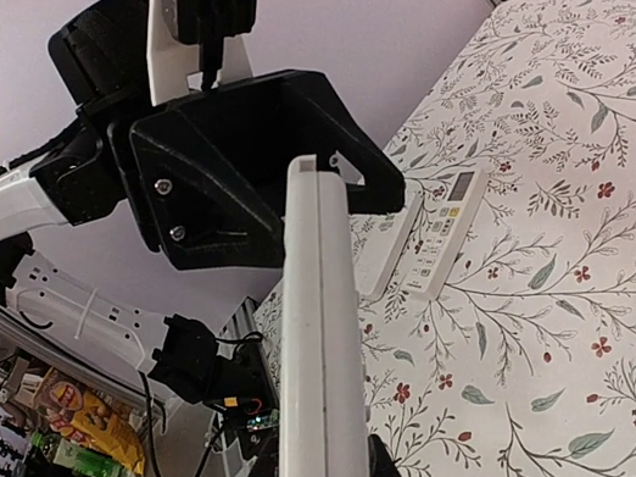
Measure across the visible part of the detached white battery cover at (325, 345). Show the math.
Actual size ~ 1.6 cm
Edge pixels: (282, 345), (360, 345)
Size in the image = 360 - 282 = 78 px
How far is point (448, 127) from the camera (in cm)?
53.0
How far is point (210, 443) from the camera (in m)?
0.530
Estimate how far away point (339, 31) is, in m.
0.609
